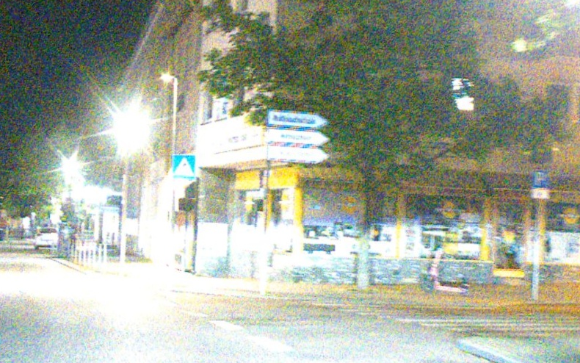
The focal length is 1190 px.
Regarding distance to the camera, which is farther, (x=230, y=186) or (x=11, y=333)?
(x=230, y=186)

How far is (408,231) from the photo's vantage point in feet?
112

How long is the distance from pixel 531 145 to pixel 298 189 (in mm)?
6939

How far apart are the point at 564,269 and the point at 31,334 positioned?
76.9ft

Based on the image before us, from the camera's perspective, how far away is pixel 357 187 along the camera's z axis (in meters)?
31.5

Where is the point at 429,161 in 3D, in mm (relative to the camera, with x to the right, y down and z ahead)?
(3271, -451, 27966)

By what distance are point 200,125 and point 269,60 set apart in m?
12.1

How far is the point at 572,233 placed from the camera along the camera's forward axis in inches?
1395

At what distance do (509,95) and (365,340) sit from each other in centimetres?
1411

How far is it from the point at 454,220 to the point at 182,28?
16535 mm

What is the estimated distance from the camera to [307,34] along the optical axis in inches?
1210

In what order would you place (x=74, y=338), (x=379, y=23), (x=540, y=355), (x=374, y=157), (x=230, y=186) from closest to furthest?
(x=540, y=355), (x=74, y=338), (x=379, y=23), (x=374, y=157), (x=230, y=186)

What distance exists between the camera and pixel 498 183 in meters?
33.1

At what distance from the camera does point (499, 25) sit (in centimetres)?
3370

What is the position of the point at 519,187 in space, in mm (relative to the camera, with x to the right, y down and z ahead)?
(6327, 159, 33046)

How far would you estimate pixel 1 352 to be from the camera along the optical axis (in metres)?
12.8

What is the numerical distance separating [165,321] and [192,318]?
0.86 metres

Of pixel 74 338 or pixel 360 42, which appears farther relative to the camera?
pixel 360 42

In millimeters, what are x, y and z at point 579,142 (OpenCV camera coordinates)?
(7963, -1024, 32952)

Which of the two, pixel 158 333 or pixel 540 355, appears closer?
pixel 540 355

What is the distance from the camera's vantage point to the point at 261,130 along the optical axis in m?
32.1

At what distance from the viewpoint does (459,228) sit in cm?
3497

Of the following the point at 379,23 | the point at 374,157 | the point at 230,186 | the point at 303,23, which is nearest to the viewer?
the point at 379,23
